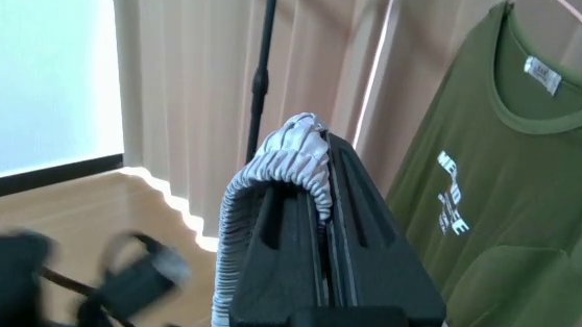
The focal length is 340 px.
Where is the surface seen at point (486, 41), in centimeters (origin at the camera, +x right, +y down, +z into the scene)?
(29.4, -18.4, 50.2)

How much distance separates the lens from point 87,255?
120.0 cm

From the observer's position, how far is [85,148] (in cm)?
161.0

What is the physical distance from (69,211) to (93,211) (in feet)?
0.315

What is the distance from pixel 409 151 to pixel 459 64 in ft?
0.576

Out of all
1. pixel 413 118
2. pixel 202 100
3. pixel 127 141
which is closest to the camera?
pixel 413 118

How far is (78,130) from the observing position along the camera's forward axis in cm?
156.4

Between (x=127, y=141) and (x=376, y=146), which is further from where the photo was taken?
(x=127, y=141)

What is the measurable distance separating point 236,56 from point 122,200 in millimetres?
954

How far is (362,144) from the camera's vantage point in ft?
2.345

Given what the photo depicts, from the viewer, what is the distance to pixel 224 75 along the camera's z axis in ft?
2.996

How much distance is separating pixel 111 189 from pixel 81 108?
1.266ft

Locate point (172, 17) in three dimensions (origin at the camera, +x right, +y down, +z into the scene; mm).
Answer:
(-339, -421, 962)

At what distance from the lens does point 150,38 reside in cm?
101.7

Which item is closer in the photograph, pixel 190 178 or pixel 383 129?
pixel 383 129

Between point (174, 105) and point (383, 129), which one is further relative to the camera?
point (174, 105)

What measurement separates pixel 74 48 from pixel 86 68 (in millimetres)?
89

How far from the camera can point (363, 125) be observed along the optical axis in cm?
69.7

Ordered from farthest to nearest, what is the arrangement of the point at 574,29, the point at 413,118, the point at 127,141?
the point at 127,141 > the point at 413,118 > the point at 574,29

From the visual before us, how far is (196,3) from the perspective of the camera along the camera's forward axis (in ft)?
2.752

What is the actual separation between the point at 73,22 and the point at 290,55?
1079 millimetres

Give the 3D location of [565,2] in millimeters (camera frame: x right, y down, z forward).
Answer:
(363, -213, 440)

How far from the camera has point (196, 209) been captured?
1.184 meters
